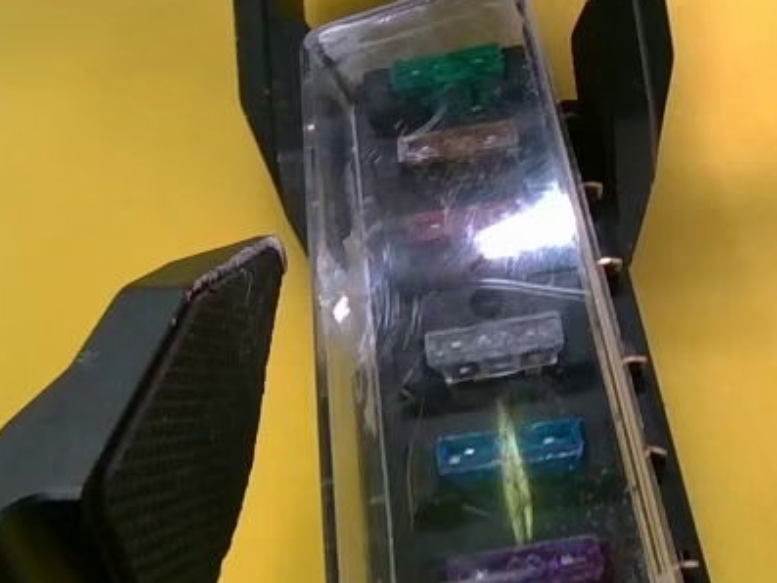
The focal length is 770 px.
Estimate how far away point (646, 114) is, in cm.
13.6
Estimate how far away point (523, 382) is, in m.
0.105
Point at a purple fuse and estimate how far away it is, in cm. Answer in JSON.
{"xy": [564, 564], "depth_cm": 9.3}
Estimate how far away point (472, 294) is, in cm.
11.3
